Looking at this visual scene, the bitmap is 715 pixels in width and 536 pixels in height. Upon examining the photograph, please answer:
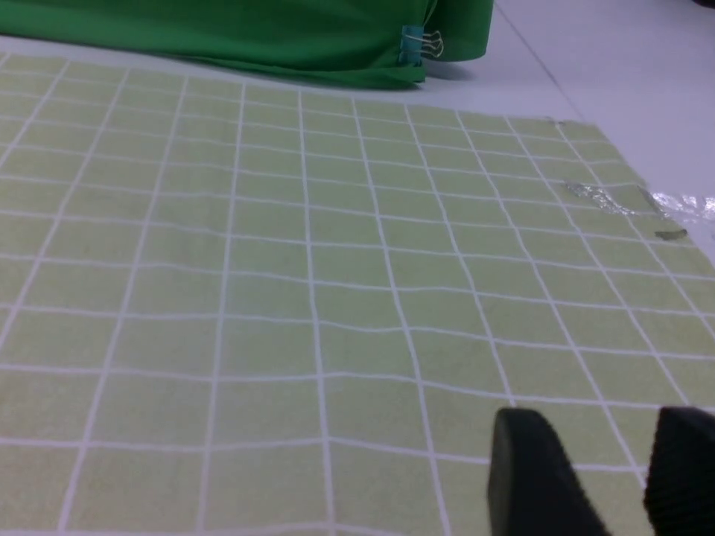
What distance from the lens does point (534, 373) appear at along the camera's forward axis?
0.35m

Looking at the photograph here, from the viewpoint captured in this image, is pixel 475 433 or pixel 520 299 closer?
pixel 475 433

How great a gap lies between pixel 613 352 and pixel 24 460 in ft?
0.96

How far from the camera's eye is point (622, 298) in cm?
41.7

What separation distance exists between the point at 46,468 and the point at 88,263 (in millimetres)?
129

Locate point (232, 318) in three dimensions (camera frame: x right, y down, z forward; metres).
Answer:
(-0.064, 0.026, 0.341)

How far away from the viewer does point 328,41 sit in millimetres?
629

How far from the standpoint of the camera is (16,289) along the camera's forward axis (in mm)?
331

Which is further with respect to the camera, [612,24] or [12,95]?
[612,24]

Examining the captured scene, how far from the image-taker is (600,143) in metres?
0.61

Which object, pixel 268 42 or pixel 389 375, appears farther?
pixel 268 42

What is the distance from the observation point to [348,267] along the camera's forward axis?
0.39m

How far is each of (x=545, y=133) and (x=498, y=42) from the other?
255 millimetres

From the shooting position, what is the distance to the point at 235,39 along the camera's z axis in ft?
2.04

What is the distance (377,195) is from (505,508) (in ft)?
1.26

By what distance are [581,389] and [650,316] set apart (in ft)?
0.31

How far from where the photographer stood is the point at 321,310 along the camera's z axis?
1.174ft

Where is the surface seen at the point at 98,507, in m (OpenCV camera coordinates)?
(-0.095, 0.088, 0.248)

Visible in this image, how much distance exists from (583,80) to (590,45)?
156mm

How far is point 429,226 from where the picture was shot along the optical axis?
444mm

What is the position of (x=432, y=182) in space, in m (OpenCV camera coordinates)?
(0.055, -0.063, 0.496)

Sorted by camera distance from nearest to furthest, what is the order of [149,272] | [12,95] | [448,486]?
1. [448,486]
2. [149,272]
3. [12,95]

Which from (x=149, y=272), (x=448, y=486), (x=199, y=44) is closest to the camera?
(x=448, y=486)
